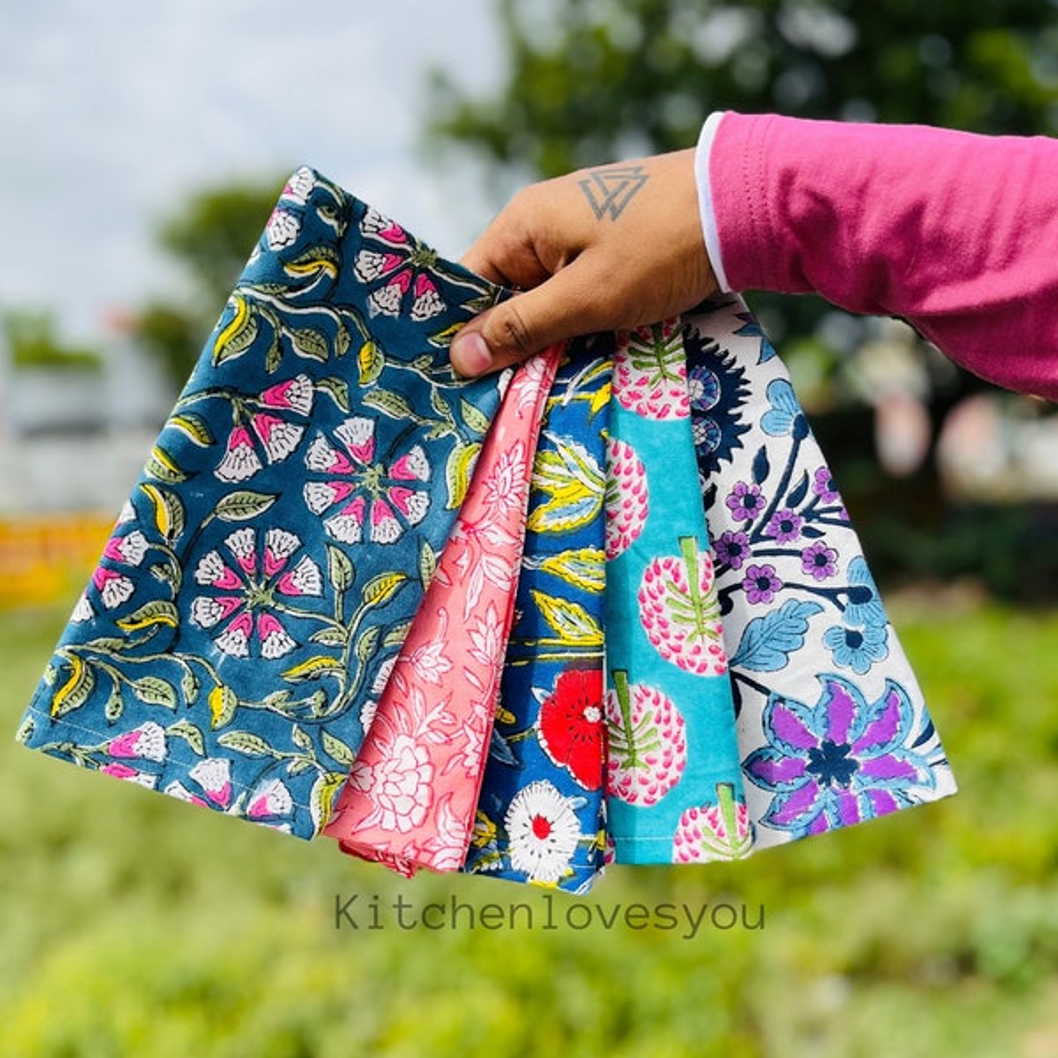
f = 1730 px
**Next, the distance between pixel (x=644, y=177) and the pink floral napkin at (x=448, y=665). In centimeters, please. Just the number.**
20.1

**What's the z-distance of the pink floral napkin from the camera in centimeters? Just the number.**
67.5

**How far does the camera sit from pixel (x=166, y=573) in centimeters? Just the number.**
65.6

